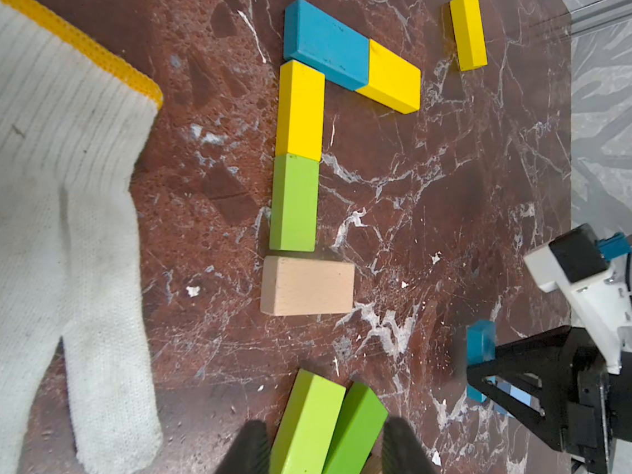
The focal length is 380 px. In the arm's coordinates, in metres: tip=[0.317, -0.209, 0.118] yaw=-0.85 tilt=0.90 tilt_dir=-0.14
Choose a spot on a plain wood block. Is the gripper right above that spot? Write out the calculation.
Plain wood block: at (304, 286)
Spot straight below the gripper: (166, 357)
Gap right in the image ≈ 0.069 m
Gap up in the image ≈ 0.027 m
Image right, in the arm's axes = (cos(yaw), sin(yaw)) = (cos(-0.85), sin(-0.85)) = (0.660, -0.751)
Image up, in the arm's axes = (-sin(yaw), cos(yaw)) = (0.751, 0.660)
Move = gap right × image right + gap up × image up = 0.069 × (0.660, -0.751) + 0.027 × (0.751, 0.660) = (0.066, -0.034) m
Goal = tip + move = (0.317, -0.209) + (0.066, -0.034) = (0.383, -0.243) m
Distance to move = √(0.066² + (-0.034)²) = 0.074 m
Lined up (within 0.02 m)? 0.074 ≥ 0.02, so no
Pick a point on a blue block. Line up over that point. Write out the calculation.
Blue block: at (322, 42)
Spot straight below the gripper: (166, 357)
Gap right in the image ≈ 0.080 m
Gap up in the image ≈ 0.160 m
Image right, in the arm's axes = (cos(yaw), sin(yaw)) = (cos(-0.85), sin(-0.85)) = (0.660, -0.751)
Image up, in the arm's axes = (-sin(yaw), cos(yaw)) = (0.751, 0.660)
Move = gap right × image right + gap up × image up = 0.080 × (0.660, -0.751) + 0.160 × (0.751, 0.660) = (0.173, 0.046) m
Goal = tip + move = (0.317, -0.209) + (0.173, 0.046) = (0.490, -0.163) m
Distance to move = √(0.173² + 0.046²) = 0.179 m
Lined up already (within 0.02 m)? 0.179 ≥ 0.02, so no
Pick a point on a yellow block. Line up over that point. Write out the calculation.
Yellow block: at (300, 116)
Spot straight below the gripper: (166, 357)
Gap right in the image ≈ 0.066 m
Gap up in the image ≈ 0.116 m
Image right, in the arm's axes = (cos(yaw), sin(yaw)) = (cos(-0.85), sin(-0.85)) = (0.660, -0.751)
Image up, in the arm's axes = (-sin(yaw), cos(yaw)) = (0.751, 0.660)
Move = gap right × image right + gap up × image up = 0.066 × (0.660, -0.751) + 0.116 × (0.751, 0.660) = (0.131, 0.027) m
Goal = tip + move = (0.317, -0.209) + (0.131, 0.027) = (0.448, -0.182) m
Distance to move = √(0.131² + 0.027²) = 0.134 m
Lined up already (within 0.02 m)? 0.134 ≥ 0.02, so no
